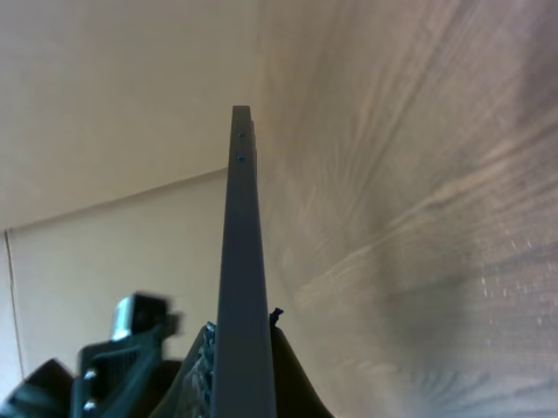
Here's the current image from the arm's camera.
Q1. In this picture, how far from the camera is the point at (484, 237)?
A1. 0.303 meters

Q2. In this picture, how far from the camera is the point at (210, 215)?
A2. 1.066 meters

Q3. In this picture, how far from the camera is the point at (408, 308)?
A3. 0.446 meters

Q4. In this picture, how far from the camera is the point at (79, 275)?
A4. 0.965 meters

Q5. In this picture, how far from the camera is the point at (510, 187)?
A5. 0.266 meters

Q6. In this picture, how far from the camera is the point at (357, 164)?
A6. 0.448 meters

